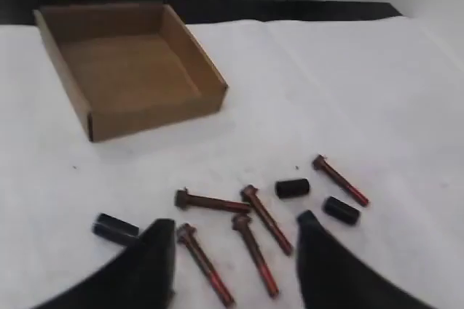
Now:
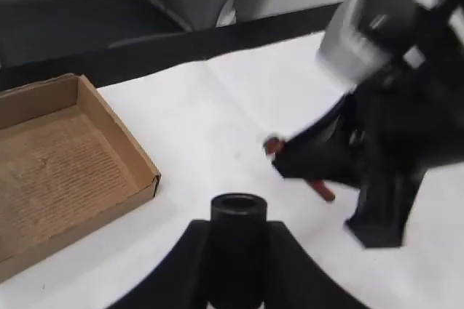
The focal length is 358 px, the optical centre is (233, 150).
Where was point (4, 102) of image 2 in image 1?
[108, 13]
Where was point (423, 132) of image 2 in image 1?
moved
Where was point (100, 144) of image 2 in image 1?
[176, 64]
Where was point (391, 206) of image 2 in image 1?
moved
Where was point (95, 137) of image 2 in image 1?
[172, 58]
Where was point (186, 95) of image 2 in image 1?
[246, 44]
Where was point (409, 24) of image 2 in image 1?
moved
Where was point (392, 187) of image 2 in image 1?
moved
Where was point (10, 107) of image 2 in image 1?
[111, 19]
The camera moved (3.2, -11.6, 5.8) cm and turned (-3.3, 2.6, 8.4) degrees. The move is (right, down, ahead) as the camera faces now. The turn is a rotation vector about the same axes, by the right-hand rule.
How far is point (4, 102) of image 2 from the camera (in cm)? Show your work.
Same point in image 1: (108, 13)
Lens distortion: small
Without the rotation = (108, 13) rotated by (3.3, -2.6, -8.4) degrees = (65, 8)
Shift in y = 8 - 102 = -94 px
Pixels from centre = 8 - 150 = -142 px
Depth = (focal length × move down - pixels from centre × move ahead) / shift = (358 × (-11.6) - (-142) × 5.8) / (-94) = (-4152.8 - (-823.6)) / (-94) = -3329.2 / (-94) = 35.4 cm
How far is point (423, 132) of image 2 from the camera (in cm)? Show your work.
Same point in image 1: it moved, so can't triangulate
Depth ≈ 19.0 cm
